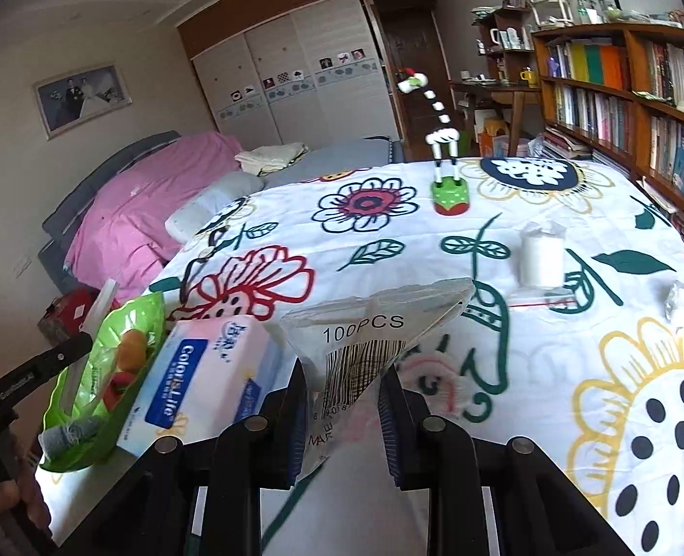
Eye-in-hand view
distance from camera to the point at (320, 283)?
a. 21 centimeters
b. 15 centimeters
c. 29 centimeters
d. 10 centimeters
c.
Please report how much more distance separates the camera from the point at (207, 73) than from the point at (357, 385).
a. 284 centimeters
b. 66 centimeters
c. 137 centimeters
a.
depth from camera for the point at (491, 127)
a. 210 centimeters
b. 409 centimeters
a.
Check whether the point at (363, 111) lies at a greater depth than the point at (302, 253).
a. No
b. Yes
b.
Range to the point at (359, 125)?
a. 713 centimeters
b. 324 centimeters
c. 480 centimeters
b.
